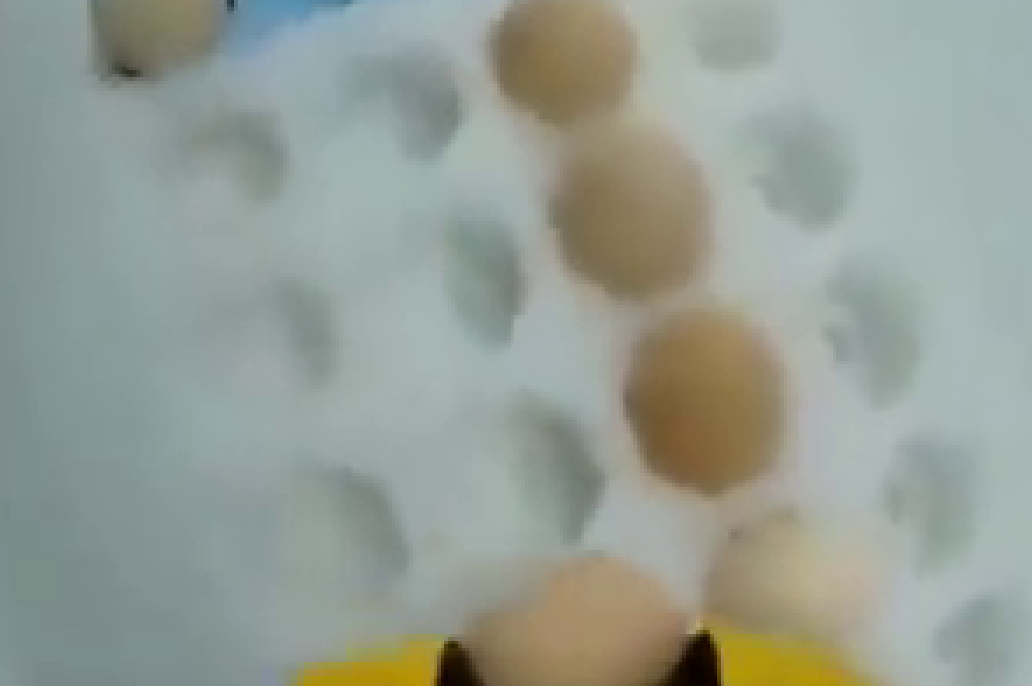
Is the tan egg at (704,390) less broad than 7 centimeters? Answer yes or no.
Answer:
yes
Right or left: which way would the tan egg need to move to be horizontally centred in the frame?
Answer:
left
